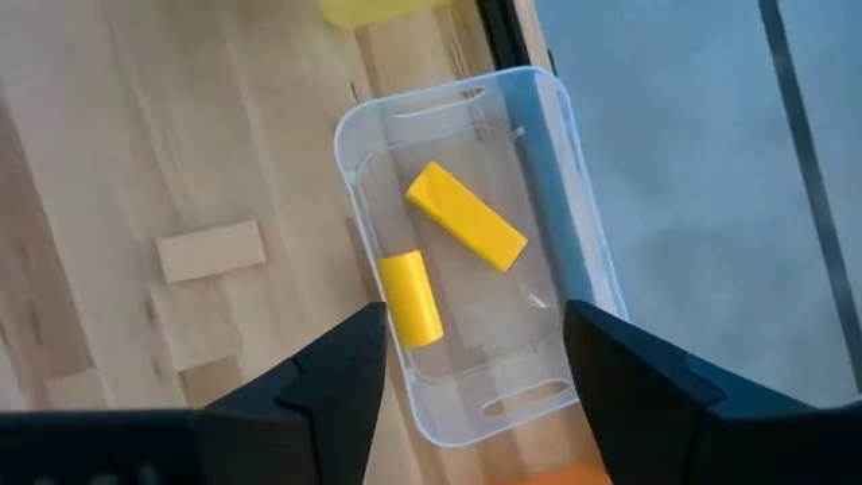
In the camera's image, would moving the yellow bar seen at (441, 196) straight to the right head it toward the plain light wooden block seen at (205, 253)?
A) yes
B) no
B) no
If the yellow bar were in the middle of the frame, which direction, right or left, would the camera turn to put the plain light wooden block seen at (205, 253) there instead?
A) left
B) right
A) left
